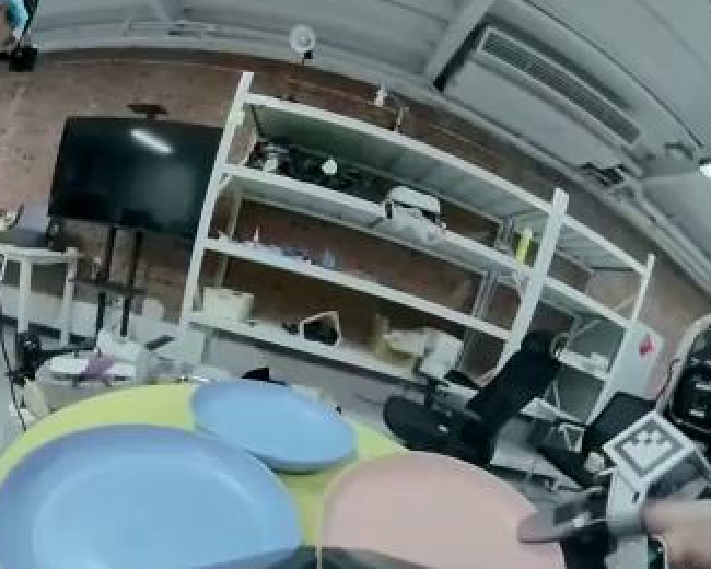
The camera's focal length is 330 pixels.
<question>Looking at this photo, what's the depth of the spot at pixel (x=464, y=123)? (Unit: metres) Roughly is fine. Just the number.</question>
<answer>2.6</answer>
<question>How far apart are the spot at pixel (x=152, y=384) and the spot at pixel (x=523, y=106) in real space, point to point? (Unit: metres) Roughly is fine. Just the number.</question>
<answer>2.9</answer>
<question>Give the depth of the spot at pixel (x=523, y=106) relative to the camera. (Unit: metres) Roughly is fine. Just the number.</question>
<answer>2.2</answer>
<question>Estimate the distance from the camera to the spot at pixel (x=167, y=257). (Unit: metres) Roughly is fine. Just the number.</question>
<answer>2.3</answer>
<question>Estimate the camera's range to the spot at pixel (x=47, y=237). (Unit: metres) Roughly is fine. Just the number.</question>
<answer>1.9</answer>
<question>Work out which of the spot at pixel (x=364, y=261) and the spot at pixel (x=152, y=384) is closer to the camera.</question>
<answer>spot at pixel (x=152, y=384)</answer>
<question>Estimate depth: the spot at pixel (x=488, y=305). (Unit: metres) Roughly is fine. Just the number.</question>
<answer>2.6</answer>
